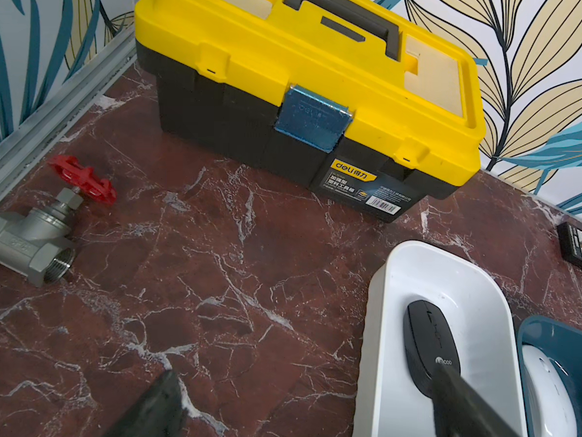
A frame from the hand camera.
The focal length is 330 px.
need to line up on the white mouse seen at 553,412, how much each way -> right by 28.7 cm, then down by 29.4 cm
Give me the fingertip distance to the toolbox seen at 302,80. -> ~25.4 cm
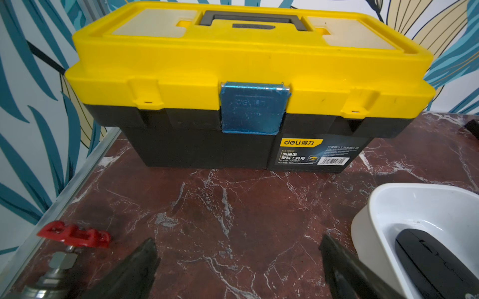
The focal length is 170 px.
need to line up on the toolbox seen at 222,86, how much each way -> left by 1.5 cm, then up by 6.7 cm
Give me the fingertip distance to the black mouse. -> ~25.4 cm
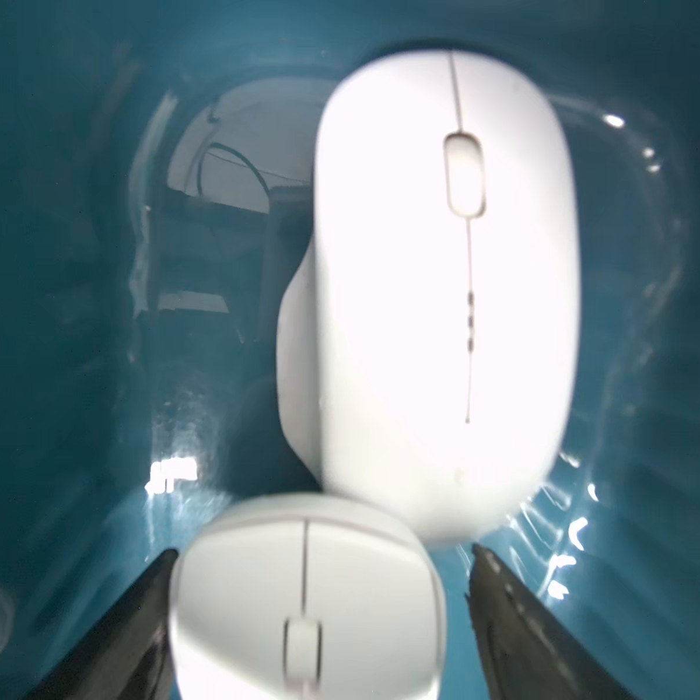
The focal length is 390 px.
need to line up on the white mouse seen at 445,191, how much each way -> right by 2.3 cm, then up by 7.9 cm
